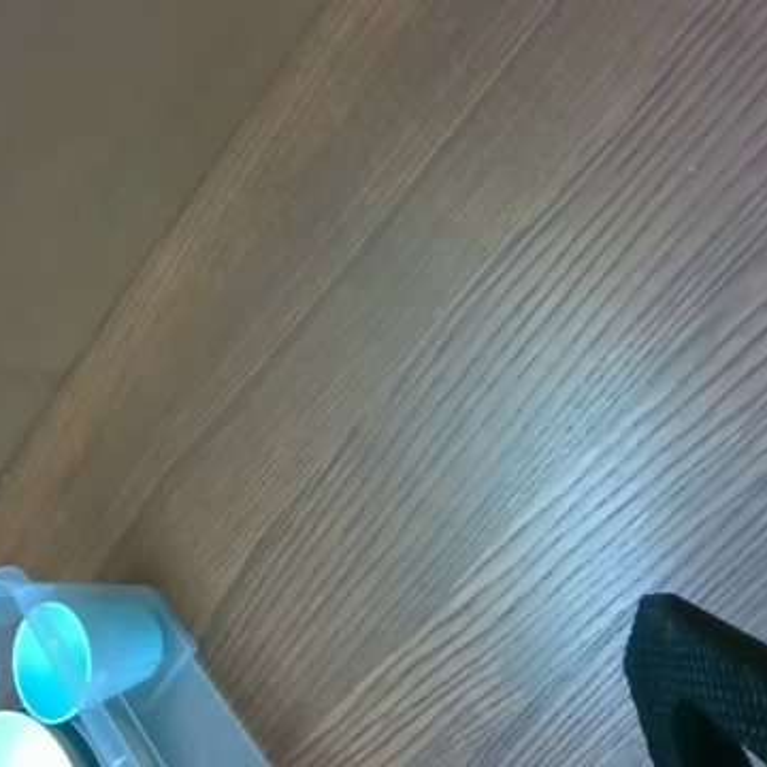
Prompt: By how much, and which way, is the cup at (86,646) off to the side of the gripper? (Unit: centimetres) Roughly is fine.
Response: Left by 13 centimetres

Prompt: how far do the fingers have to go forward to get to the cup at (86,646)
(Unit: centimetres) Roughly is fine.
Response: 26 centimetres

